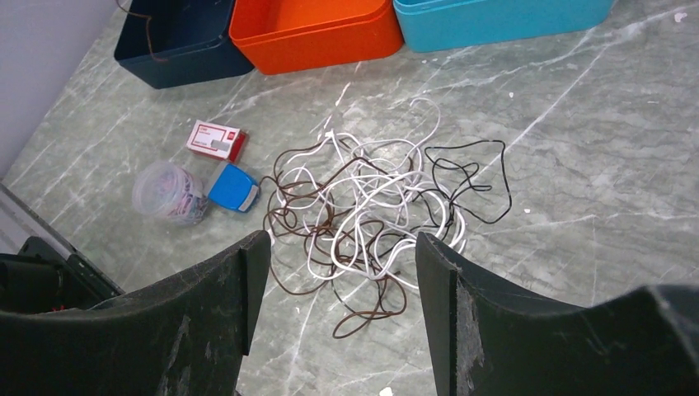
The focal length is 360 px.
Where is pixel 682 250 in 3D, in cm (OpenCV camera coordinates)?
(22.3, 3.7, 24.2)

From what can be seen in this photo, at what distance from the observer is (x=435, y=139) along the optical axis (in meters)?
0.33

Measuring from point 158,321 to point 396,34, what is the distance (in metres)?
0.36

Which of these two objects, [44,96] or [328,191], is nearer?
[328,191]

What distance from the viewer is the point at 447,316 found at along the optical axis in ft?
0.32

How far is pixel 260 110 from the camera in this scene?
418 millimetres

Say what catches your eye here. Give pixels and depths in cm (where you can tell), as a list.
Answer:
- tangled cables [363,207]
- table [577,165]: 28.2 cm

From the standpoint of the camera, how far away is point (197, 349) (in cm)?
8.2

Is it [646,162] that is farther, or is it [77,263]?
[77,263]

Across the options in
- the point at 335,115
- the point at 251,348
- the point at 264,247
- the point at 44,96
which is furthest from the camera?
the point at 44,96

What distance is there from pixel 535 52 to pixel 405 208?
0.610 feet

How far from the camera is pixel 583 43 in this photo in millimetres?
311

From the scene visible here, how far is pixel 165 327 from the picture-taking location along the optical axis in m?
0.07

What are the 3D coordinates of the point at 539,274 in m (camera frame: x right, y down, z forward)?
(0.138, 0.058, 0.267)

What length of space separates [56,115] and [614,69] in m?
0.75

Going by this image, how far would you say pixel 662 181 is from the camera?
25.9 cm

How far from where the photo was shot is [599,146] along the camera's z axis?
0.28 m

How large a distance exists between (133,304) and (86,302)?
434mm
